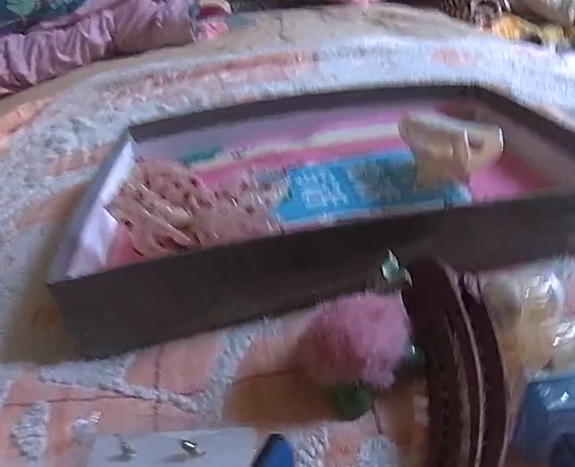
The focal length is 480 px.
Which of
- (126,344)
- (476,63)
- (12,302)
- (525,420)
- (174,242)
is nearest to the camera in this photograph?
(525,420)

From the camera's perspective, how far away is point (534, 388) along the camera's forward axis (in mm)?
126

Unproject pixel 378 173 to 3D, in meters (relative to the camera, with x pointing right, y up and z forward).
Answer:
(0.058, 0.039, 0.307)

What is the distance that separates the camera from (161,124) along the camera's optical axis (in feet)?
1.236

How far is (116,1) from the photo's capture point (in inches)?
45.55

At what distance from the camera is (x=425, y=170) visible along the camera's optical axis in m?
0.290

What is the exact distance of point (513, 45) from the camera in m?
0.790

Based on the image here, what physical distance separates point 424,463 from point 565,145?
0.244m

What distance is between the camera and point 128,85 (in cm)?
69.5

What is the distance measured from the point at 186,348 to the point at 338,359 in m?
0.072

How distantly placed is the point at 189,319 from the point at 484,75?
553 millimetres

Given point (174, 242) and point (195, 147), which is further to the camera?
point (195, 147)

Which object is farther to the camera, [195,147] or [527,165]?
[195,147]

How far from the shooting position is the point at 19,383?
18.0 centimetres

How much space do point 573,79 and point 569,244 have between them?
503mm

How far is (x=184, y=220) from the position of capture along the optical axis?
9.06 inches

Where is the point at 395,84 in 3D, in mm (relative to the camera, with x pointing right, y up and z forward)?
(85, 129, 391)

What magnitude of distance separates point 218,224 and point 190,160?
171 mm

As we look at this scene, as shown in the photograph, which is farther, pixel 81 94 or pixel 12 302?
pixel 81 94

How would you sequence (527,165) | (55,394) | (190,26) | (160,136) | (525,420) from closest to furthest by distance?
(525,420) < (55,394) < (527,165) < (160,136) < (190,26)

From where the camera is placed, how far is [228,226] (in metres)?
0.221

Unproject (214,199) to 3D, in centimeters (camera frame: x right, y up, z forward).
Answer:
(-3.6, 1.7, 23.5)

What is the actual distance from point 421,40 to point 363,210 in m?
0.693
